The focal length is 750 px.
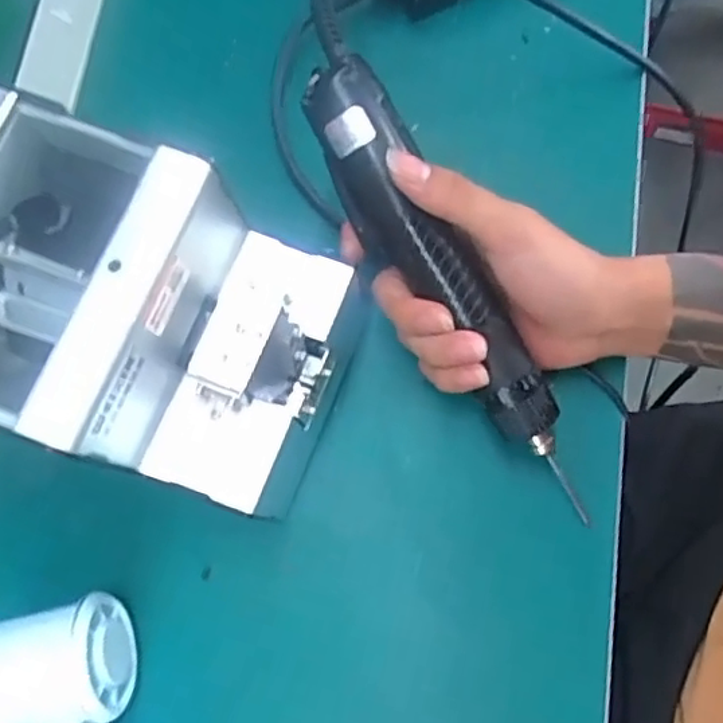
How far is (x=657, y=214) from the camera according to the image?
1042mm

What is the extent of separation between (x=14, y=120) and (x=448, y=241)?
187mm

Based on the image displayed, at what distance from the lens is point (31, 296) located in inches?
12.87

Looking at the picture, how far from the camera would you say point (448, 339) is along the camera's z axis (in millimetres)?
351

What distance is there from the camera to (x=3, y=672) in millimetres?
361

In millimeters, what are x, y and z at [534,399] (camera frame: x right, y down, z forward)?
(87, 19, 361)

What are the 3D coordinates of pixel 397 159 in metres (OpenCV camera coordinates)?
(0.018, -0.089, 0.328)

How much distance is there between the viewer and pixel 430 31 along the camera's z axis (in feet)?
1.565

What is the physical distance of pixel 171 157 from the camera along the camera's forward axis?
29.9 cm

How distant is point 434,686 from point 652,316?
0.786 feet

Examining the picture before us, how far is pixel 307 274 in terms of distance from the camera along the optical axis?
0.351 metres

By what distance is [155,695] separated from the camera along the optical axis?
40.2cm

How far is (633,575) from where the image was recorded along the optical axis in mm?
483

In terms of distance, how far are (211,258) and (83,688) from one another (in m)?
0.202

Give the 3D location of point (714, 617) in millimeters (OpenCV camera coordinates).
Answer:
(232, 167, 464)
